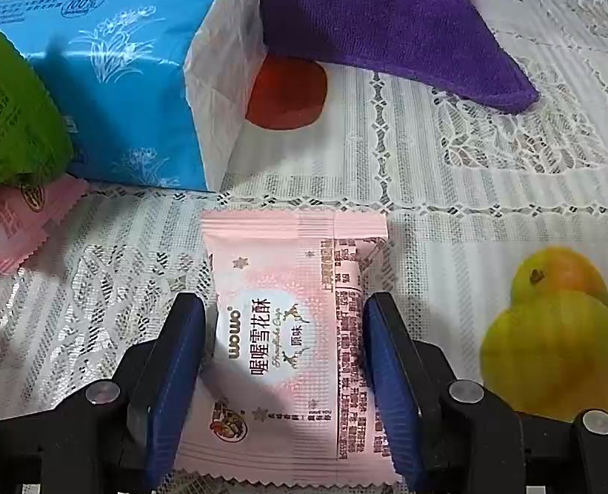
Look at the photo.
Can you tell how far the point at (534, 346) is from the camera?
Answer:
That's 0.122 m.
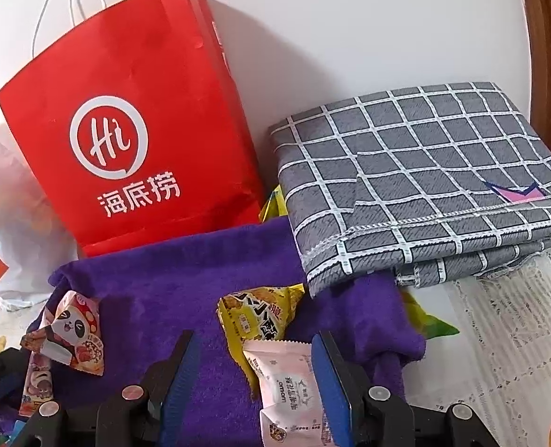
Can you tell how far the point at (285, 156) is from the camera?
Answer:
That's 0.289 m.
